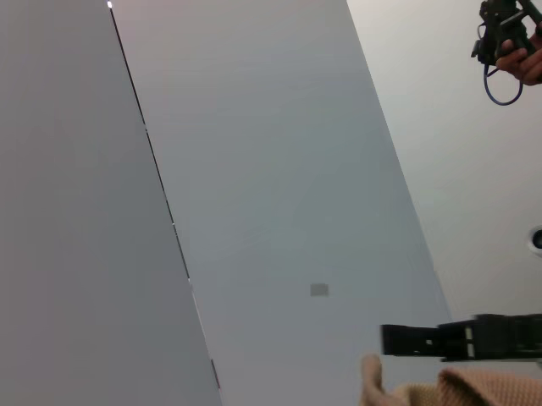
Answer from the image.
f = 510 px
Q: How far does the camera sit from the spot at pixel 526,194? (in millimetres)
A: Around 1231 mm.
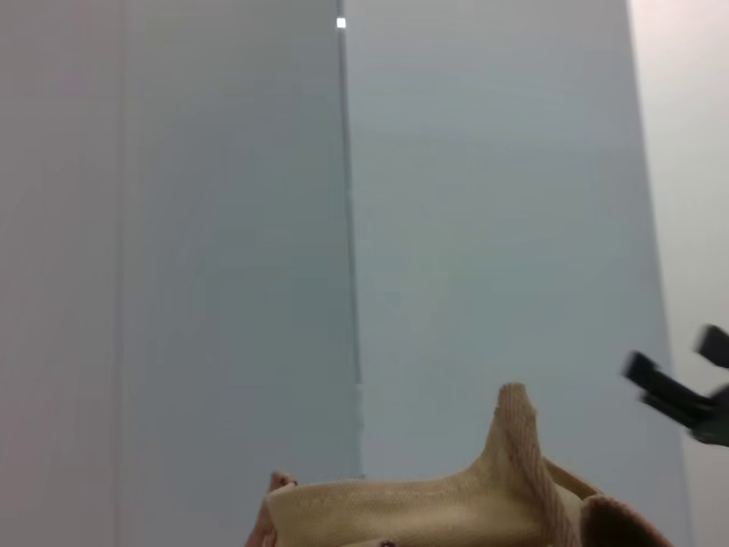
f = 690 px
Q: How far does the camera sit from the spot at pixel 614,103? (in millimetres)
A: Around 953 mm.
